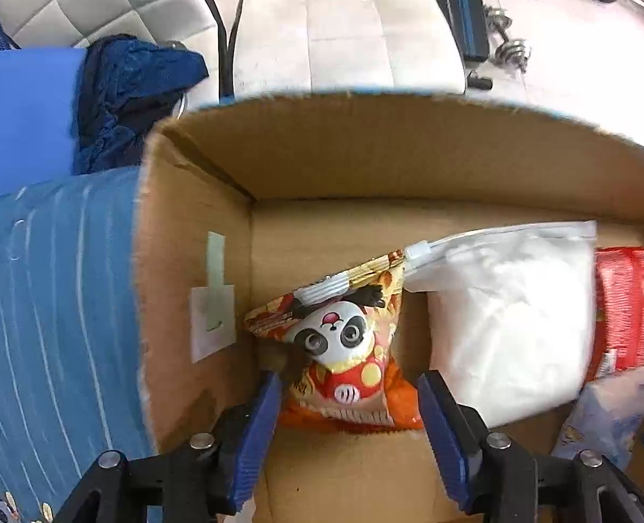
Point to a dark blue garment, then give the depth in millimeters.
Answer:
(131, 87), 441 millimeters

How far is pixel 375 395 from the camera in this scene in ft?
0.374

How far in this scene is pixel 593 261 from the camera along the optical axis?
0.134 meters

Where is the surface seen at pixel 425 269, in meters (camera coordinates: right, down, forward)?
(0.046, 0.003, 0.143)

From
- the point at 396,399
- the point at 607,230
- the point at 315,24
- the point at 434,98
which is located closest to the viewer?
the point at 434,98

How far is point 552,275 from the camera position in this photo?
0.131 metres

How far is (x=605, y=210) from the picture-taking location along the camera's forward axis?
15.1cm

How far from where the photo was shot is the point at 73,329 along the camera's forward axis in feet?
0.643

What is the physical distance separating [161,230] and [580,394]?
226 mm

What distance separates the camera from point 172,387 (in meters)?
0.100

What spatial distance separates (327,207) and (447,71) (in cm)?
46.8

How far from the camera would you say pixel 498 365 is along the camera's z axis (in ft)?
0.430

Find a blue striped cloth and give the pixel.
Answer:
(23, 313)

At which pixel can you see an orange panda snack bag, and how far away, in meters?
(339,354), 0.110 meters

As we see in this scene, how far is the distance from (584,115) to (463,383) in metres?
1.263

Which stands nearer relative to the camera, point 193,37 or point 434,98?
point 434,98

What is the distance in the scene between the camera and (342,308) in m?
0.115

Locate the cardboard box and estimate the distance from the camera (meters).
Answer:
[185,259], 0.112 meters

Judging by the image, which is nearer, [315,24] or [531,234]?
[531,234]

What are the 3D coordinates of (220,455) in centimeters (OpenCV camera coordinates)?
(-2.6, 4.7, 6.9)

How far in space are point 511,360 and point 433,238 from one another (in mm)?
77
